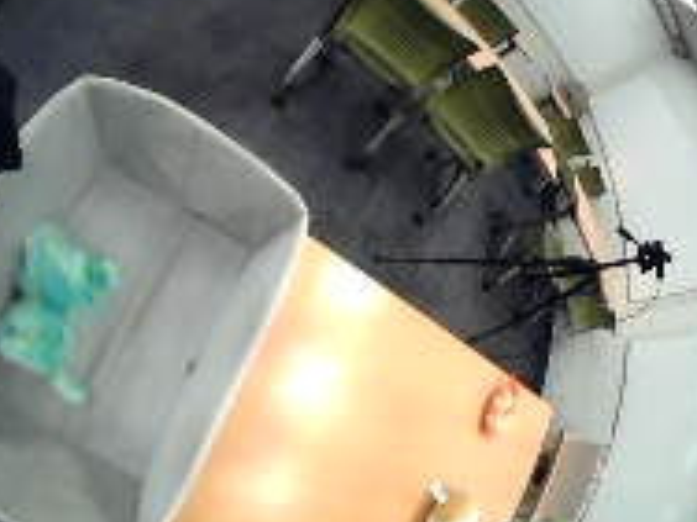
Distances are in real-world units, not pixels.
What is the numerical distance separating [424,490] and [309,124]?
149.5cm

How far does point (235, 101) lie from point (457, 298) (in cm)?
149.8

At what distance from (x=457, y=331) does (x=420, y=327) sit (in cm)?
112.5

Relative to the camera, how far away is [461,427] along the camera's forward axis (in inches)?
16.06

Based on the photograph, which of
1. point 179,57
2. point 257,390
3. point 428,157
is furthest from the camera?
point 428,157

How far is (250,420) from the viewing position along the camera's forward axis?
29.0 cm

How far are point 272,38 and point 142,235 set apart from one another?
1.85m

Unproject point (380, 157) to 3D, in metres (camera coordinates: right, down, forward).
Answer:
(0.184, -0.560, 1.500)

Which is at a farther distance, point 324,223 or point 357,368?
point 324,223

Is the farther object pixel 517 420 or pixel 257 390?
pixel 517 420

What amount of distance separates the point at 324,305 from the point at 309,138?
118.3 centimetres

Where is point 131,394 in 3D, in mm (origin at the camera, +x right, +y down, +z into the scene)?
(-218, 140, 211)

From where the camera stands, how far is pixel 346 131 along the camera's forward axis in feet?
4.75

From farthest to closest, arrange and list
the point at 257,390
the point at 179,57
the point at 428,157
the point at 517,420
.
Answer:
the point at 428,157 > the point at 179,57 > the point at 517,420 > the point at 257,390

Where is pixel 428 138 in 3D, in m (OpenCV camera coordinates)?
(0.532, -0.776, 1.735)

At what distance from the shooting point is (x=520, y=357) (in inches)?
61.84

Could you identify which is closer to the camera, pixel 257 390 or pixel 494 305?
pixel 257 390

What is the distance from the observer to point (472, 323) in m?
1.46

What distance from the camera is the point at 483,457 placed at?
416 millimetres

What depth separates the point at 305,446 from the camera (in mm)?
308

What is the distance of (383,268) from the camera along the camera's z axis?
1.31 meters

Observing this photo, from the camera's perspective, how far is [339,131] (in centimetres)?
142.7

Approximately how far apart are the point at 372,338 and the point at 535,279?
1.89 m
